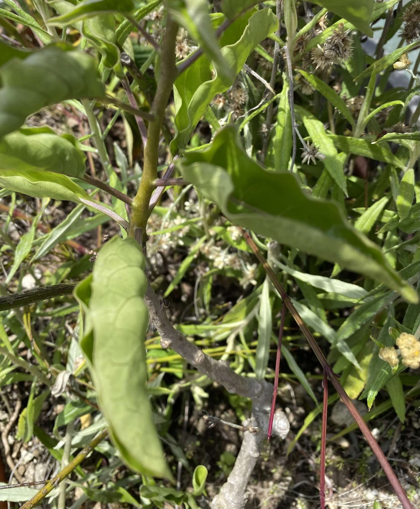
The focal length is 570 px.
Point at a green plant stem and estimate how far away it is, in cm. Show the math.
Location: (154, 130)
Edges: (133, 236), (174, 21)
Size in pixels = √((174 - 133)² + (236 - 21)²) = 219 px
Real size ≈ 8.9 cm
Distance from the camera = focal length × real size / size in pixels = 570 × 8.9 / 219 = 23.2 cm
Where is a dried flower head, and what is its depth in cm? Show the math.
Location: (339, 45)
Edges: (334, 61), (343, 25)
Size in pixels = √((343 - 334)² + (61 - 25)²) = 37 px
Real size ≈ 2.1 cm
Distance from the camera = focal length × real size / size in pixels = 570 × 2.1 / 37 = 32.4 cm
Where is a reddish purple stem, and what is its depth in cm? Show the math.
Location: (276, 371)
Edges: (269, 441), (283, 301)
Size in pixels = √((283 - 269)² + (441 - 301)²) = 141 px
Real size ≈ 7.9 cm
Distance from the camera = focal length × real size / size in pixels = 570 × 7.9 / 141 = 31.9 cm
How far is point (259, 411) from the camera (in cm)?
39.1
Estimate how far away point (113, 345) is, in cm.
19.0
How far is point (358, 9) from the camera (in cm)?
22.1
